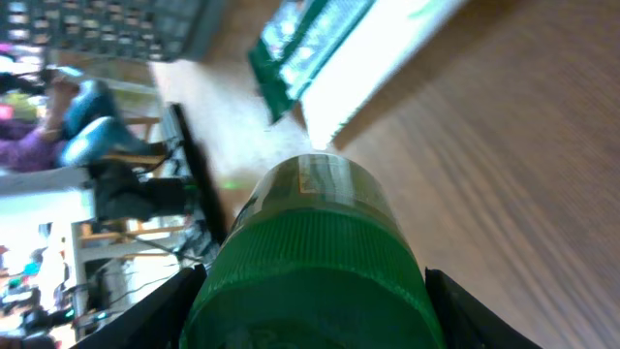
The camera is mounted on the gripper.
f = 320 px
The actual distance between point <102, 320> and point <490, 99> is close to 152.7 cm.
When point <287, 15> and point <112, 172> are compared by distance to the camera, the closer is point <287, 15>.
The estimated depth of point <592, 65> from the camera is 19.0 cm.
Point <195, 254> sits 51.2 cm from the camera.
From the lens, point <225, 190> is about 49.1 cm away.
